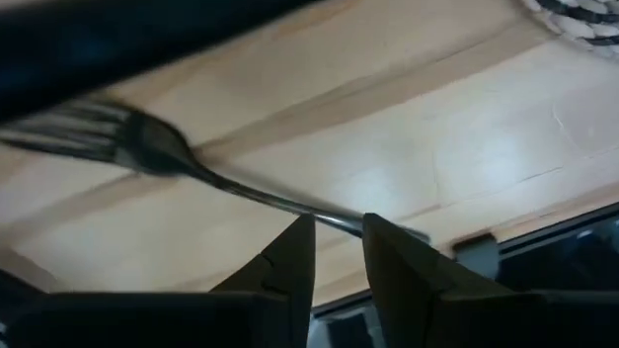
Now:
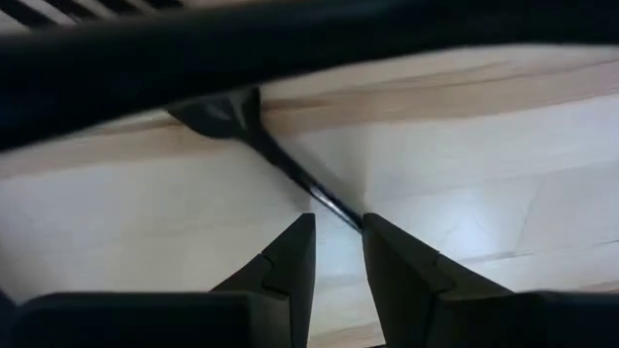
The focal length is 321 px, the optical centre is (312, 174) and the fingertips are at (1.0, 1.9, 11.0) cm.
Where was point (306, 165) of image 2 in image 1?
[247, 183]
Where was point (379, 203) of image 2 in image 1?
[325, 194]
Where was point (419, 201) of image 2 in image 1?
[347, 183]
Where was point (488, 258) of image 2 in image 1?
[420, 212]
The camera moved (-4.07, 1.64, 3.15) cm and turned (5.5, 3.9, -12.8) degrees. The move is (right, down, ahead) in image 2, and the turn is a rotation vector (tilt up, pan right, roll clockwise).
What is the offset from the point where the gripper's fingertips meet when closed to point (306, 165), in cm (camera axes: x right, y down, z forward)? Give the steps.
Same point in image 1: (247, 183)
Lens distortion: small
Without the rotation = (247, 183) rotated by (-5.5, -3.9, 12.8) degrees = (220, 197)
Parallax in x = 220 - 306 = -86 px
Pixels from centre = 220 - 312 = -92 px
Depth = (focal length * move right - pixels from centre * move ahead) / parallax = (321 * (-4.07) - (-92) * 3.15) / (-86) = (-1306.47 - (-289.8)) / (-86) = -1016.67 / (-86) = 11.8 cm
Right of the camera = (x - centre x) * depth / focal length = (306 - 312) * 11.8 / 321 = -0.2 cm
Down from the camera = (y - centre y) * depth / focal length = (165 - 174) * 11.8 / 321 = -0.3 cm
Offset = (right, down, depth) - fingertips = (-0.2, -0.3, 11.8) - (1.0, 1.9, 11.0) = (-1.2, -2.2, 0.8) cm
Between the fingers? no
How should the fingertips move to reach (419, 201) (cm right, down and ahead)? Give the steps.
Same point in image 1: (347, 183)
Lens distortion: small
Without the rotation = (347, 183) rotated by (-5.5, -3.9, 12.8) degrees = (319, 219)
Parallax in x = 319 - 419 = -100 px
Pixels from centre = 319 - 312 = 7 px
Depth = (focal length * move right - pixels from centre * move ahead) / parallax = (321 * (-4.07) - 7 * 3.15) / (-100) = (-1306.47 - 22.05) / (-100) = -1328.52 / (-100) = 13.3 cm
Right of the camera = (x - centre x) * depth / focal length = (419 - 312) * 13.3 / 321 = 4.4 cm
Down from the camera = (y - centre y) * depth / focal length = (201 - 174) * 13.3 / 321 = 1.1 cm
Offset = (right, down, depth) - fingertips = (4.4, 1.1, 13.3) - (1.0, 1.9, 11.0) = (3.4, -0.8, 2.3) cm
Between the fingers? no
